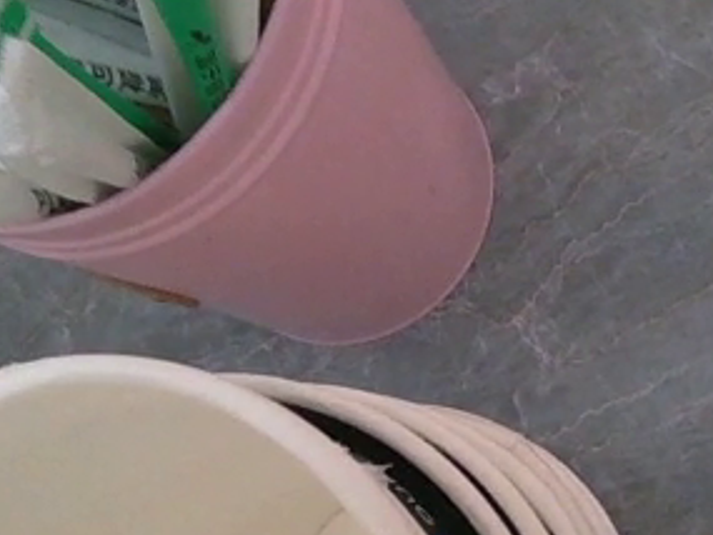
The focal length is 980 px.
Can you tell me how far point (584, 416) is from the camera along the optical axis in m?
0.30

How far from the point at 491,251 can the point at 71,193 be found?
174 millimetres

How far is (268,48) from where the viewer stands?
185 millimetres

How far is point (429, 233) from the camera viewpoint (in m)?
0.28

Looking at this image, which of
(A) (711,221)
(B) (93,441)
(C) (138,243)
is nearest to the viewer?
(B) (93,441)

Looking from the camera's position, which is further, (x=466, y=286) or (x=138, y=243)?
(x=466, y=286)

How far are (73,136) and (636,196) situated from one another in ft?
0.69

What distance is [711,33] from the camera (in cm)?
31.2

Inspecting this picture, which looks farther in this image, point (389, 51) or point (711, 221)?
point (711, 221)

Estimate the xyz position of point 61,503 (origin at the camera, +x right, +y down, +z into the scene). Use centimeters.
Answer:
(-4.0, 3.3, 13.7)

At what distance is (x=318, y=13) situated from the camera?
196mm

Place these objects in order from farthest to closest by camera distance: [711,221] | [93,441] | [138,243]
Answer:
[711,221] > [138,243] > [93,441]

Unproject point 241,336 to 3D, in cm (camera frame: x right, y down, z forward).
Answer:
(-3.9, 2.4, 34.8)

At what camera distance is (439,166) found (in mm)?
273

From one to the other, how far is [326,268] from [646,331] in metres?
0.11

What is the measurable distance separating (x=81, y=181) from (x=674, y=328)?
191 mm

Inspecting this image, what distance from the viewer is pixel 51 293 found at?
0.38m

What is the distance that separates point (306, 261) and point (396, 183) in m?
0.03

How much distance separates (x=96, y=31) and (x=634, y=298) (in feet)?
0.57

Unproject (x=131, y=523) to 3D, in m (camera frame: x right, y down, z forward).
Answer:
(-0.033, 0.038, 0.147)

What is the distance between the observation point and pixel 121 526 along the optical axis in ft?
0.48

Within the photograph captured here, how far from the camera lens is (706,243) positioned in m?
0.30

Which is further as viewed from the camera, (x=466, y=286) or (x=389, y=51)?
(x=466, y=286)
